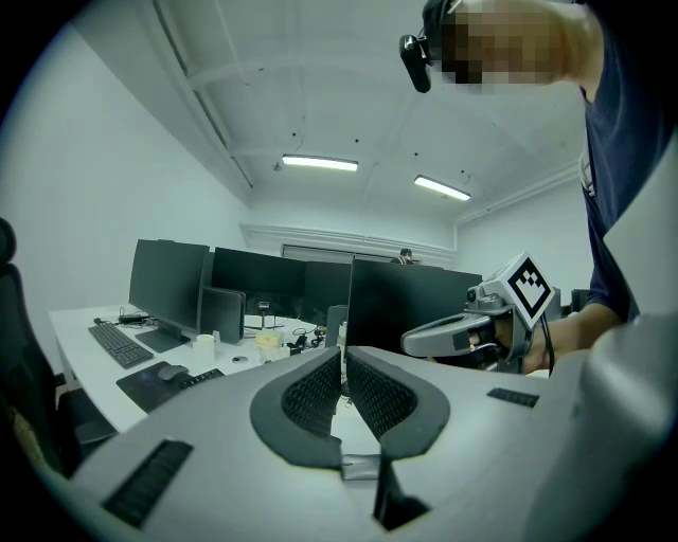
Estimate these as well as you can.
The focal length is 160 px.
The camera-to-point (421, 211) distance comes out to 3.48 m.
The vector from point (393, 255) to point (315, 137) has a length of 2.87 m.
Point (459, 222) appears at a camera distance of 3.40 m.
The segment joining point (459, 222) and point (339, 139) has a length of 3.36 m.
